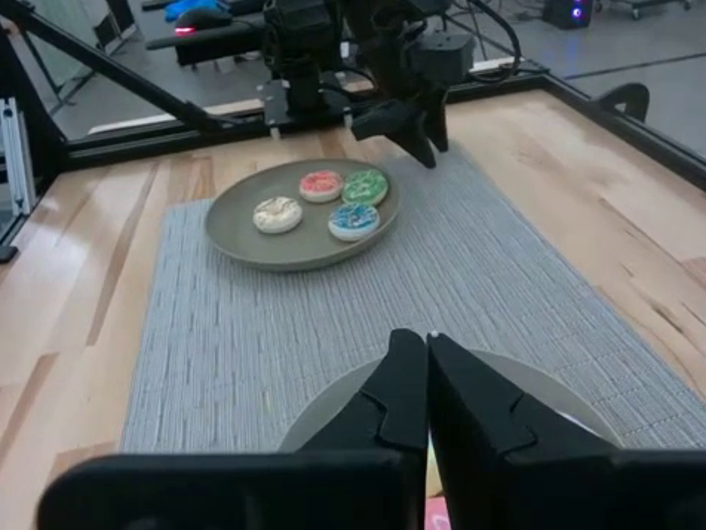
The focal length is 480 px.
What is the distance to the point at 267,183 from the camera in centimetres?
54.5

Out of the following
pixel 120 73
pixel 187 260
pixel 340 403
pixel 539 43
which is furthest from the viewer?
pixel 539 43

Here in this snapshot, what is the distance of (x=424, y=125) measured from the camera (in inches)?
22.32

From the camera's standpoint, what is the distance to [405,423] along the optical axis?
0.213 ft

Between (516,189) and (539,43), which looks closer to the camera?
(516,189)

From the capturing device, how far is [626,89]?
60.1cm

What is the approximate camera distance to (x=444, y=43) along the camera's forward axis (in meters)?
0.478

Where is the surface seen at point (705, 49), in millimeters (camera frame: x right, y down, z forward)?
(2600, -1588, 3388)

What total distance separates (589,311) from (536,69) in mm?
540

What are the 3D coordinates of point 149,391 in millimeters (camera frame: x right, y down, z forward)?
(-145, 90, 351)

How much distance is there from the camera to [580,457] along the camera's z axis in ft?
0.131

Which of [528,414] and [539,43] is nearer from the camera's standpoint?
[528,414]

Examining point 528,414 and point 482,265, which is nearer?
point 528,414

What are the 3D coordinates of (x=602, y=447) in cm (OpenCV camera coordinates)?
(3.0, 2.2, 5.6)

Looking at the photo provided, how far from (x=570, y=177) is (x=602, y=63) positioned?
140.31 inches

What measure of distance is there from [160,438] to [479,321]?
236 mm

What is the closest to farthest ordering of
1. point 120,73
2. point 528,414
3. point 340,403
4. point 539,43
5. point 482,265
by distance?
point 528,414, point 340,403, point 482,265, point 120,73, point 539,43

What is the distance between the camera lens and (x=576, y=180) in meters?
0.506

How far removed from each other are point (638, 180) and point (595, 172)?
0.144 feet

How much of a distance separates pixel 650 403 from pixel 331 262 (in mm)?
264

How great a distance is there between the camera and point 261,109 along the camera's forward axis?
75.1 cm

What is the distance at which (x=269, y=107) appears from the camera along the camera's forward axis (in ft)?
2.360

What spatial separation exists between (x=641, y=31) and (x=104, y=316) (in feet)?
15.725
